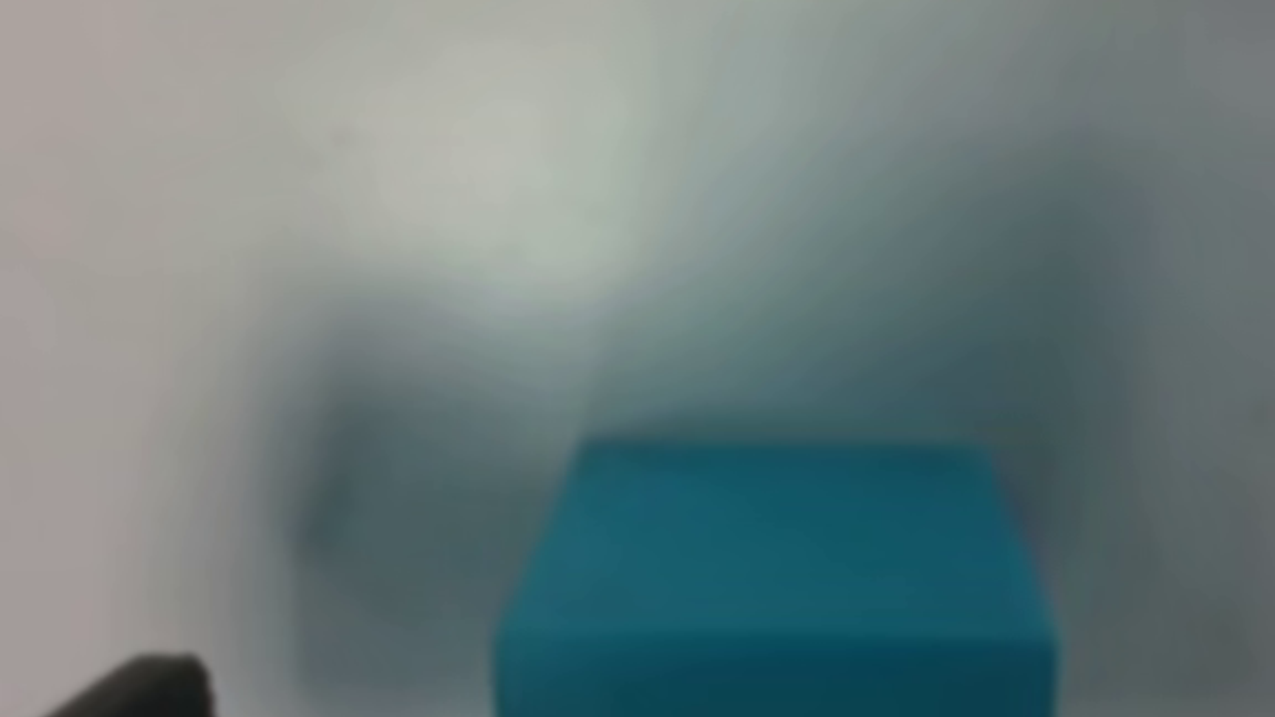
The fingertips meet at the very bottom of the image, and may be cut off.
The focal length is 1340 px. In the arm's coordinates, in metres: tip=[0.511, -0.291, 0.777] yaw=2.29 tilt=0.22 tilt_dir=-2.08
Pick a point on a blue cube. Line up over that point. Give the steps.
Blue cube: pixel (780, 658)
Where the gripper would land: (741, 702)
Gap right in the image ≈ 0.003 m
Gap up in the image ≈ 0.016 m
Image right, in the arm's axes = (cos(yaw), sin(yaw)) = (cos(2.29), sin(2.29)) = (-0.659, 0.752)
Image up, in the arm's axes = (-sin(yaw), cos(yaw)) = (-0.752, -0.659)
Move = gap right × image right + gap up × image up = 0.003 × (-0.659, 0.752) + 0.016 × (-0.752, -0.659) = (-0.014, -0.008) m
Target = tip + move = (0.511, -0.291) + (-0.014, -0.008) = (0.497, -0.299) m
Length of the move = √((-0.014)² + (-0.008)²) = 0.016 m
Lined up to begin with (within 0.02 m)? 0.016 < 0.02, so yes
